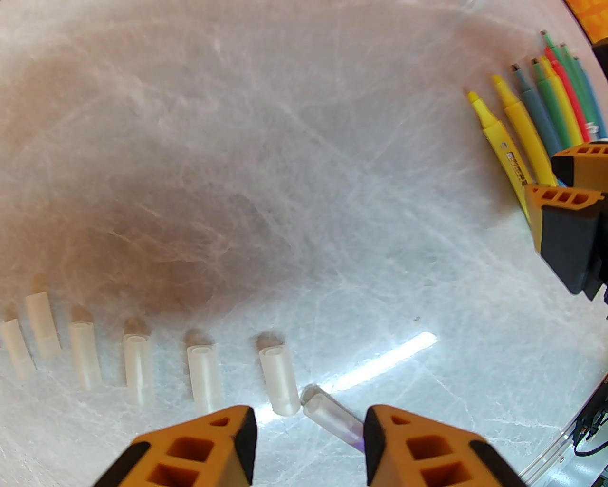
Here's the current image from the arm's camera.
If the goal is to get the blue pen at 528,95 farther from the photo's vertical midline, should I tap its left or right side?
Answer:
left
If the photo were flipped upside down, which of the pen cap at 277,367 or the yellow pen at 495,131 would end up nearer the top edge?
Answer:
the pen cap
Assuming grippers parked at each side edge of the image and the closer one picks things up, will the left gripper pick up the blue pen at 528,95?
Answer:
no
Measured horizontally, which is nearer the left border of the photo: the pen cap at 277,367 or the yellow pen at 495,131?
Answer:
the pen cap
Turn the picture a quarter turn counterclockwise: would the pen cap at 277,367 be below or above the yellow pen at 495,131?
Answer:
below
